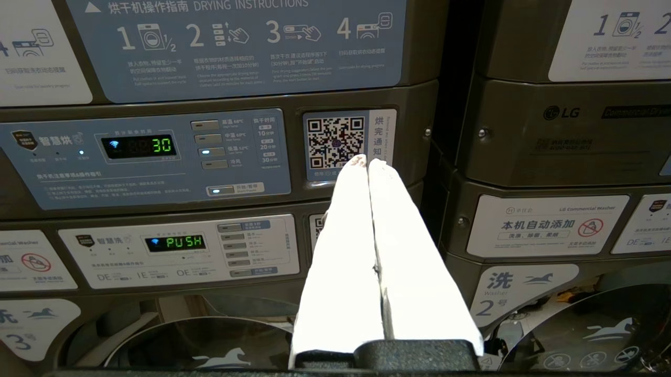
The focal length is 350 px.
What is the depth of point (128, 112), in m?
0.336
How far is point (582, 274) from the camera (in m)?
0.524
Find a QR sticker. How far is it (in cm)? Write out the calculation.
Location: (336, 136)
Edge pixels: (308, 144), (363, 141)
Apparent size = √((363 − 308)² + (144 − 141)²) = 55 px
True size ≈ 6.2 cm
Distance = focal length × true size / apparent size = 350 × 6.2 / 55 = 39.5 cm
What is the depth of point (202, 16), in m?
0.297
